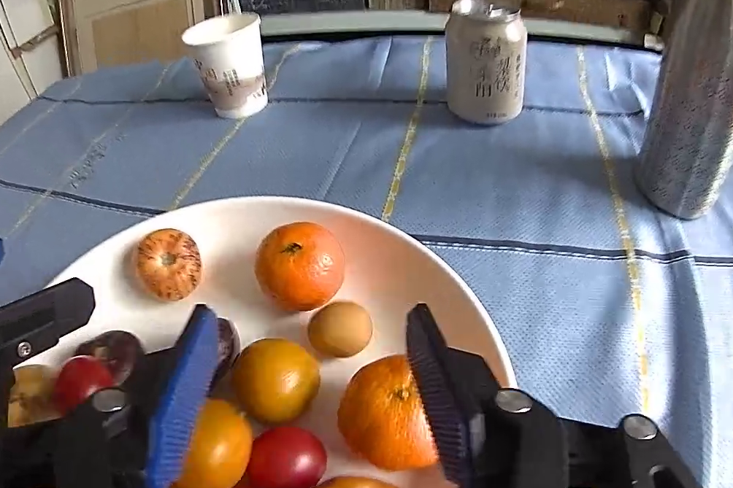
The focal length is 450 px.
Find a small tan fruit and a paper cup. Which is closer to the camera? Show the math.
Small tan fruit: pixel (341, 327), depth: about 19.3 cm
Paper cup: pixel (231, 72), depth: about 38.1 cm
Compare the depths: 19.3 < 38.1
Answer: small tan fruit
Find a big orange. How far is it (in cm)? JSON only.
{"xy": [381, 411], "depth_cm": 14.4}
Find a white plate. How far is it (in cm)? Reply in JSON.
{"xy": [418, 273], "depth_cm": 20.8}
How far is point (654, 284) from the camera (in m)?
0.201
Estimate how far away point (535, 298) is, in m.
0.215
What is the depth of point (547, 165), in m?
0.292
